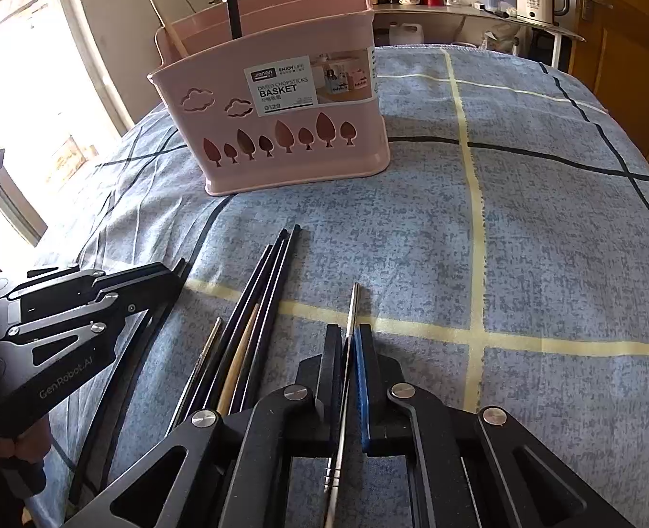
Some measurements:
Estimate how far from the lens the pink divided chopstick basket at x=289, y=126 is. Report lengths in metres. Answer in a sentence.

The distance between the lens and the pink divided chopstick basket at x=289, y=126 is 0.171 m.

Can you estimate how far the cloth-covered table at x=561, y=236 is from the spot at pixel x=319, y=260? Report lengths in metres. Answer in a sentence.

A string stretched from the spot at pixel x=319, y=260 to the cloth-covered table at x=561, y=236 would measure 0.141 m.

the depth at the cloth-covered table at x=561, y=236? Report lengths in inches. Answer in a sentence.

Measured from the camera, the cloth-covered table at x=561, y=236 is 5.0 in away.

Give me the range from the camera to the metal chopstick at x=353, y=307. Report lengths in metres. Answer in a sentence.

The distance between the lens and the metal chopstick at x=353, y=307 is 0.135 m.

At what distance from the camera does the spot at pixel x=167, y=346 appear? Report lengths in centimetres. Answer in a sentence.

Looking through the camera, the spot at pixel x=167, y=346 is about 14.4 cm away.

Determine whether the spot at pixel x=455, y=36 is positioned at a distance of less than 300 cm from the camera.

Yes.

